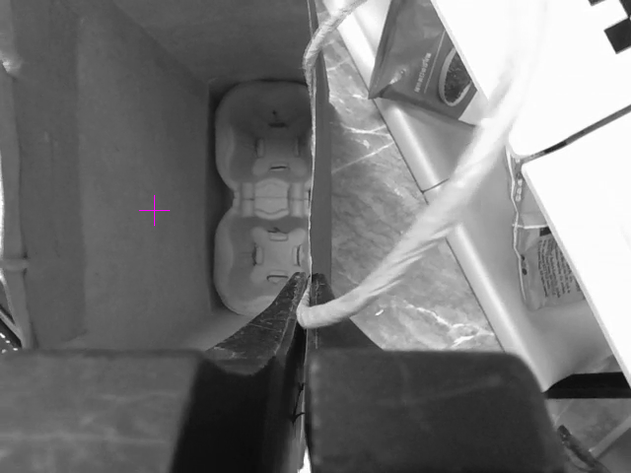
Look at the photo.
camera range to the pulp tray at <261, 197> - 14.0 inches.
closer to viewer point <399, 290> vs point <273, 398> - Point <273, 398>.
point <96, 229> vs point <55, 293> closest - Point <55, 293>.
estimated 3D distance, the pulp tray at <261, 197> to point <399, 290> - 6.8 inches.
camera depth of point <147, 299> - 9.4 inches.
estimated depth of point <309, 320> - 3.8 inches.
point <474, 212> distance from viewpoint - 14.8 inches.
